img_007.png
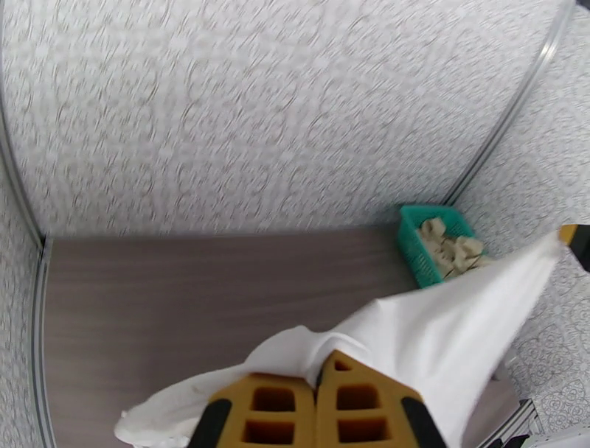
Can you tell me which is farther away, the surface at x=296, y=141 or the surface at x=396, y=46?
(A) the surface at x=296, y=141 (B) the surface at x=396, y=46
A
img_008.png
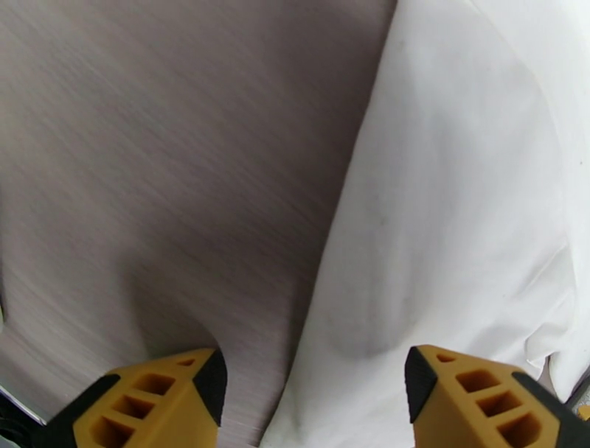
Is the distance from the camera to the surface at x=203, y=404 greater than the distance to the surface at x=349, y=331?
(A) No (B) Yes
A
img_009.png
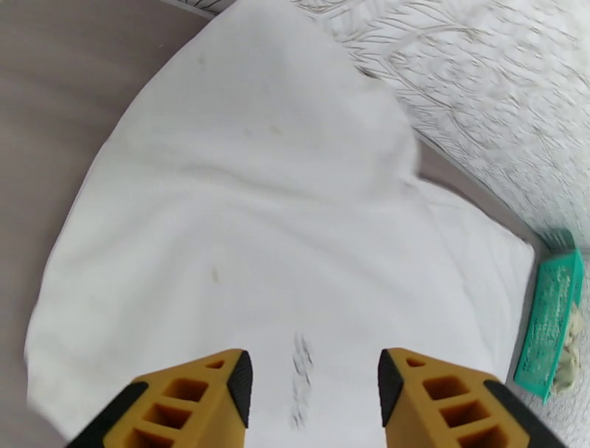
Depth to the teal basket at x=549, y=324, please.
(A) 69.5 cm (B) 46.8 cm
B
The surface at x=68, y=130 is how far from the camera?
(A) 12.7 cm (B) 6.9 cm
A
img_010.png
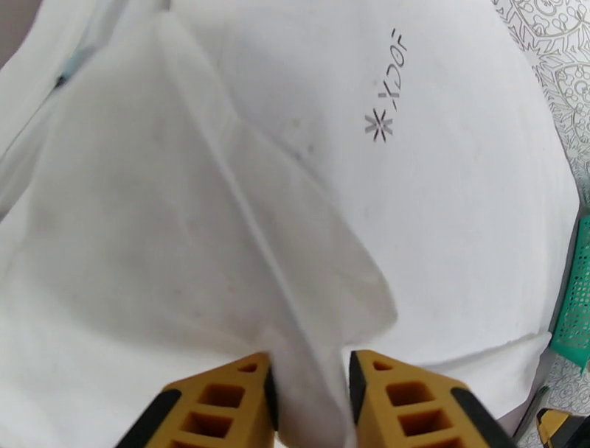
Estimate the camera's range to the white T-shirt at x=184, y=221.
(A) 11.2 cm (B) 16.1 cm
A
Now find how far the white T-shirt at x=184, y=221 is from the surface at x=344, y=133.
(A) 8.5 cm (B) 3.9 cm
A
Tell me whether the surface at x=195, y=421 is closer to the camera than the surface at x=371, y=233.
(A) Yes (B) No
A
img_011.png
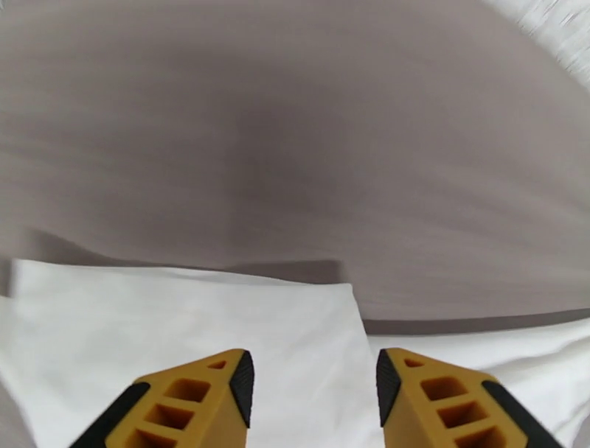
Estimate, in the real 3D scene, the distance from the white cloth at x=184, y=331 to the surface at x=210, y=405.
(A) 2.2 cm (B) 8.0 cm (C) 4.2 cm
B
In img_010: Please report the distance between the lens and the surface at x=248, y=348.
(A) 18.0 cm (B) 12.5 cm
B
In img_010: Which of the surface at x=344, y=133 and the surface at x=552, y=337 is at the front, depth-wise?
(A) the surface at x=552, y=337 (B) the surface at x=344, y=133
B
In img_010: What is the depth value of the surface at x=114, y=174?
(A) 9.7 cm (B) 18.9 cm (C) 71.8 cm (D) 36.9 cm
A
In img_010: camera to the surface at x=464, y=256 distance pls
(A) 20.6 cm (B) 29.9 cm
A
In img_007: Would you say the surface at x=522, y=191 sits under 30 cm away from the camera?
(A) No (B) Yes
A
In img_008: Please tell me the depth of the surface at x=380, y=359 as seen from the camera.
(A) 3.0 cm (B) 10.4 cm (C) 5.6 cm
B
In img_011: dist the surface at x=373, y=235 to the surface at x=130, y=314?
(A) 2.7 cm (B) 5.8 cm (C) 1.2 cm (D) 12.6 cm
D
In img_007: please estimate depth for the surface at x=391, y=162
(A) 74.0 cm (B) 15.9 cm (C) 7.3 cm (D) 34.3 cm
A
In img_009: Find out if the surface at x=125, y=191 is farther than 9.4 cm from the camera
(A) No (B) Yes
B
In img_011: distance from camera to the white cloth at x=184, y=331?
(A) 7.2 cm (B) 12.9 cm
B
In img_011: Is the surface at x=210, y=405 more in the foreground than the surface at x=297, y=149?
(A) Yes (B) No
A
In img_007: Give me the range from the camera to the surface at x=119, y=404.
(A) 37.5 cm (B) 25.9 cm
A
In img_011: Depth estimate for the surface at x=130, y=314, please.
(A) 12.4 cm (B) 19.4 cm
A
